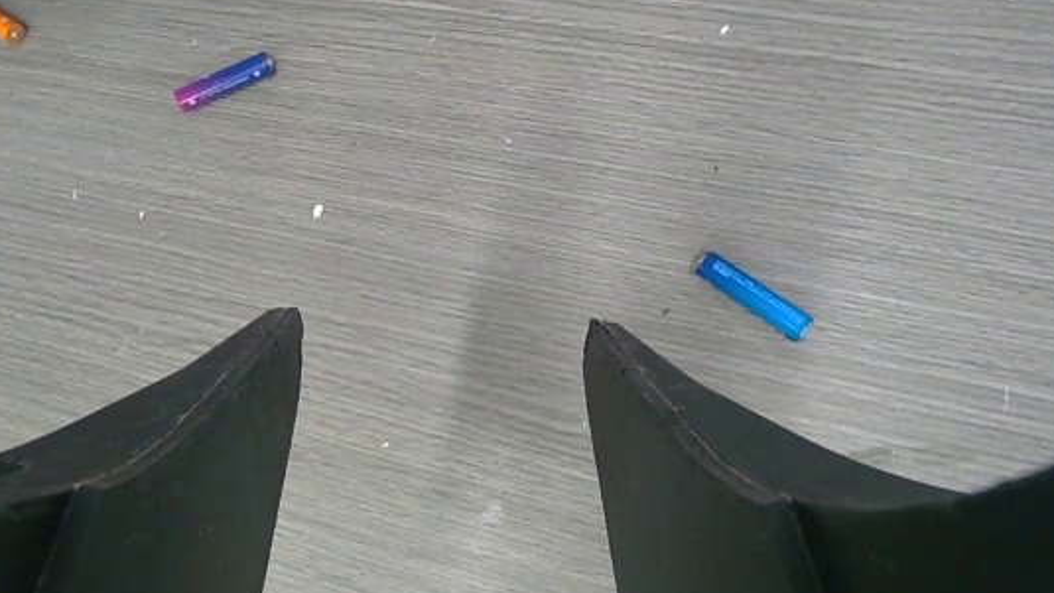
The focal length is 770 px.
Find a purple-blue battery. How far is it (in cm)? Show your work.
Position in the image: (257, 67)
Opposite edges: (178, 102), (273, 62)
Apparent size = sqrt((273 - 178)^2 + (102 - 62)^2) = 103 px
True size: about 4.4 cm
Distance = focal length * true size / apparent size = 770 * 4.4 / 103 = 32.9 cm
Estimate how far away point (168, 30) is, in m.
0.34
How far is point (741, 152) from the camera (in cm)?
28.3
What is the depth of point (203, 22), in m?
0.33
